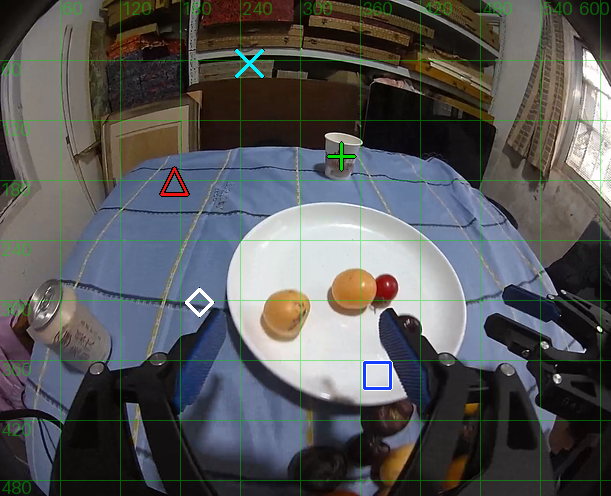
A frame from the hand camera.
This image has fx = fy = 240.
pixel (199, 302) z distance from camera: 9.1 inches
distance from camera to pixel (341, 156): 16.0 inches
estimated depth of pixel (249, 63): 35.4 inches
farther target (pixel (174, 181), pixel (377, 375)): Pixel (174, 181)
